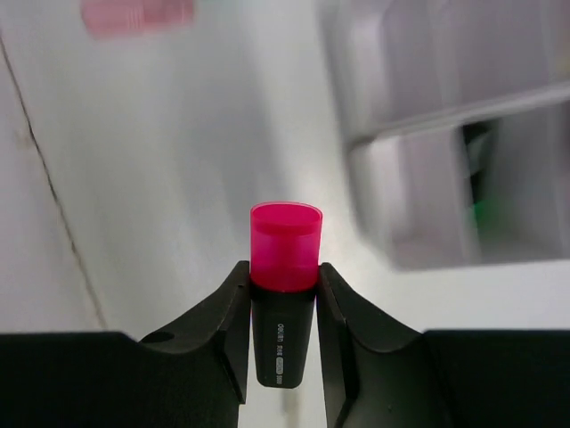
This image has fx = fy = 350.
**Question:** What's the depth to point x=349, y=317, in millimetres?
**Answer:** 88

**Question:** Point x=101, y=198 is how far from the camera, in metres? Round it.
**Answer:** 0.30

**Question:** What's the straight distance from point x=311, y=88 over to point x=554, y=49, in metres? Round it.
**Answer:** 0.17

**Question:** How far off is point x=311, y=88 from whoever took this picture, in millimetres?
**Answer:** 298

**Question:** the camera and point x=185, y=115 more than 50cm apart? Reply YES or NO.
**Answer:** NO.

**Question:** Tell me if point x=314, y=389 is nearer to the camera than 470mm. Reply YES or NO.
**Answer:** YES.

